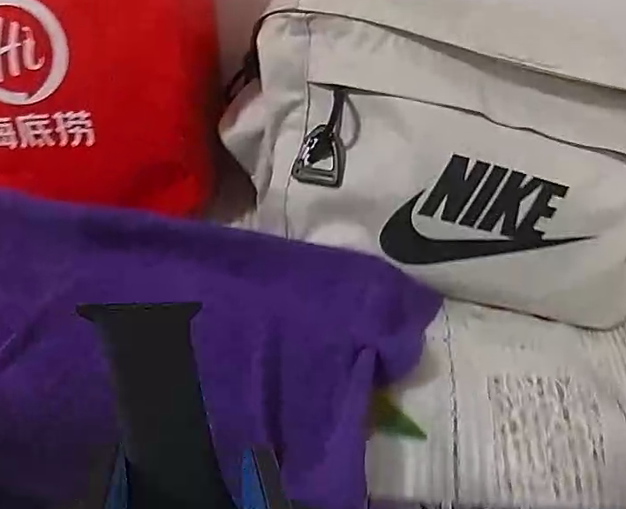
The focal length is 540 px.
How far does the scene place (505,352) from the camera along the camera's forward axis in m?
0.341

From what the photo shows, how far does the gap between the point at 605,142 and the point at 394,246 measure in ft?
0.542

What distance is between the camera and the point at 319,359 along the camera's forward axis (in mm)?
311

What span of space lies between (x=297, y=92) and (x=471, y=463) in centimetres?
24.9

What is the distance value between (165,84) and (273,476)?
28.9 centimetres

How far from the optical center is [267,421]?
0.274 metres

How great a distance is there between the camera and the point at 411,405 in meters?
0.301

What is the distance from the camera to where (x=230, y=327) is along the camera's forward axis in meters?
0.329

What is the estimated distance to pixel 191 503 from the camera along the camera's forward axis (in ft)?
0.350

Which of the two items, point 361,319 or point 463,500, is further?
point 361,319

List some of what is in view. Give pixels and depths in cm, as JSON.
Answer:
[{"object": "black rubber watch strap", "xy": [165, 421], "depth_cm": 11.6}, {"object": "grey Nike pouch", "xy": [465, 155], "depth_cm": 32.2}]

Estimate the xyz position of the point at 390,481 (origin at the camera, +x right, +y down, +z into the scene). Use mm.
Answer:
(45, 115, 265)

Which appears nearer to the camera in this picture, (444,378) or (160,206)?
(444,378)

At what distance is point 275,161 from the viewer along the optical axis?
0.364m

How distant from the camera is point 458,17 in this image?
0.336 meters

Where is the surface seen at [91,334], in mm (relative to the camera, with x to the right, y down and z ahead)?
(-138, 49, 317)

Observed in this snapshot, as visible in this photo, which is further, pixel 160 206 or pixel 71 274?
pixel 160 206

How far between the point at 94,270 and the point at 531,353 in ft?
1.005
